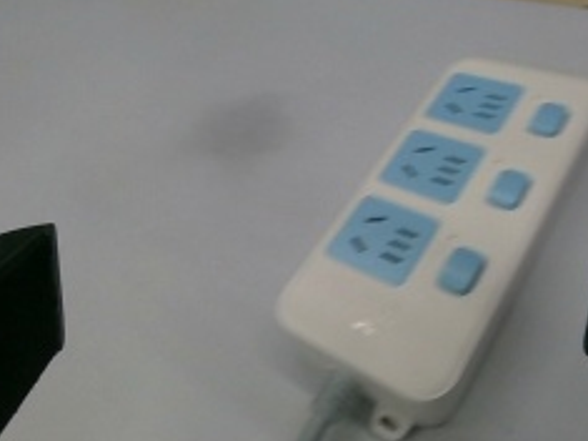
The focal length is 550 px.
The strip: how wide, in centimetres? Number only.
7.1
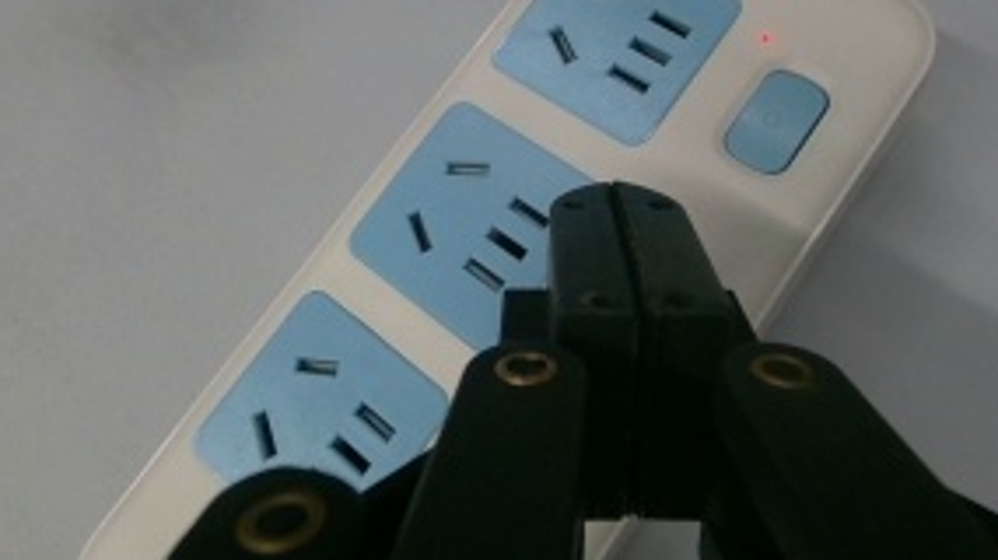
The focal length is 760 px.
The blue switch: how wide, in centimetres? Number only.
1.1
